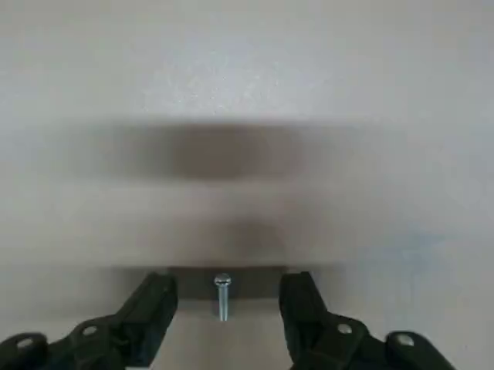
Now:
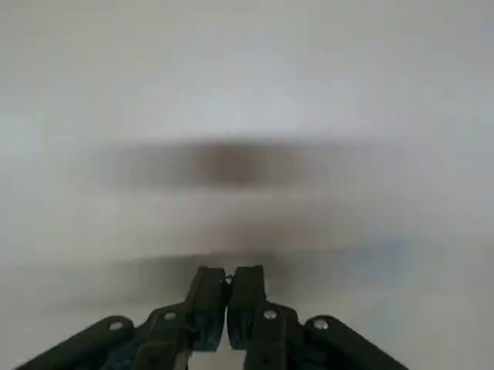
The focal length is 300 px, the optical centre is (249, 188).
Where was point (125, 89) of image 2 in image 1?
[115, 27]
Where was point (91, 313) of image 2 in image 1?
[62, 308]
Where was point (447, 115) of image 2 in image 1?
out of view
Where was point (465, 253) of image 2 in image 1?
out of view
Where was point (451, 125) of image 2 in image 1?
out of view
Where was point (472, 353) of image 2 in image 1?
out of view
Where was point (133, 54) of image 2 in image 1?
out of view
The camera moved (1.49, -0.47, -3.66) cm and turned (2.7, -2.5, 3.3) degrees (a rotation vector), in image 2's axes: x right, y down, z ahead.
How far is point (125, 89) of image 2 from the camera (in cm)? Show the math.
Match in image 1: (115, 27)
Lens distortion: small
With the camera's turn undone = (115, 27) rotated by (-2.7, 2.5, -3.3) degrees = (125, 55)
Disparity in y = 55 - 89 = -34 px
Pixels from centre = 55 - 188 = -133 px
Depth = (focal length × move down - pixels from centre × move ahead) / disparity = (300 × (-0.47) - (-133) × (-3.66)) / (-34) = (-141 - 486.78) / (-34) = -627.78 / (-34) = 18.5 cm
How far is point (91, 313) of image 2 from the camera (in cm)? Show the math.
Match in image 1: (62, 308)
Lens distortion: small
With the camera's turn undone = (62, 308) rotated by (-2.7, 2.5, -3.3) degrees = (84, 332)
Disparity in y = 332 - 313 = 19 px
Pixels from centre = 332 - 188 = 144 px
Depth = (focal length × move down - pixels from centre × move ahead) / disparity = (300 × (-0.47) - 144 × (-3.66)) / 19 = (-141 - (-527.04)) / 19 = 386.04 / 19 = 20.3 cm
